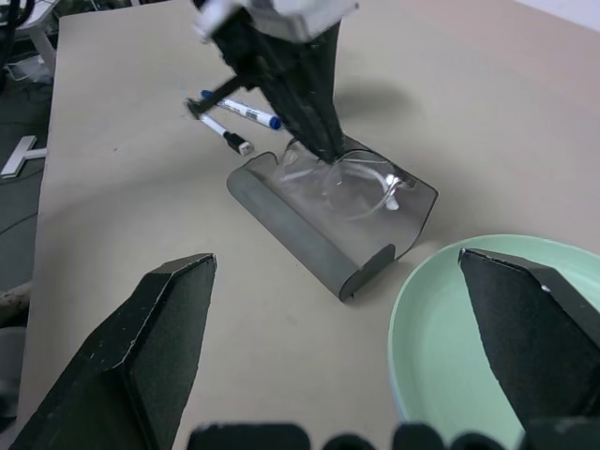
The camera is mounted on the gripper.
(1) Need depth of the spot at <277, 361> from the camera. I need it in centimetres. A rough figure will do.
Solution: 24 centimetres
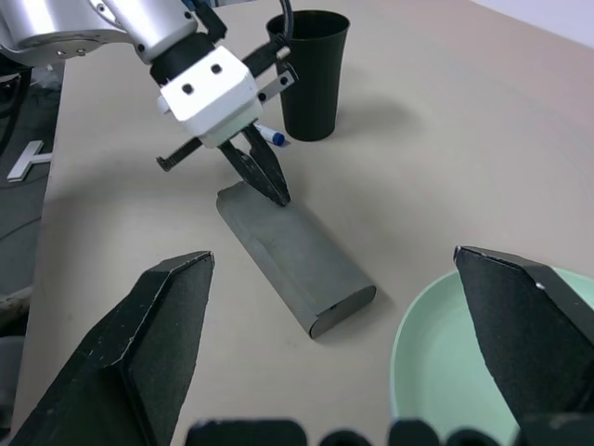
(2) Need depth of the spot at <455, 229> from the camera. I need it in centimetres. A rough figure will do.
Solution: 31 centimetres
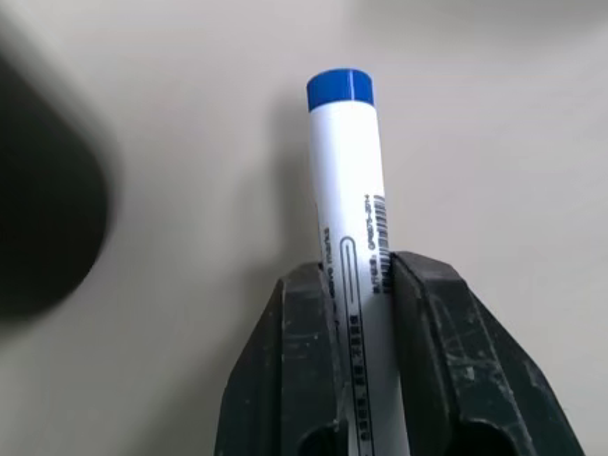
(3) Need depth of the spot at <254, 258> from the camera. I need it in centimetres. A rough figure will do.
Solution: 12 centimetres
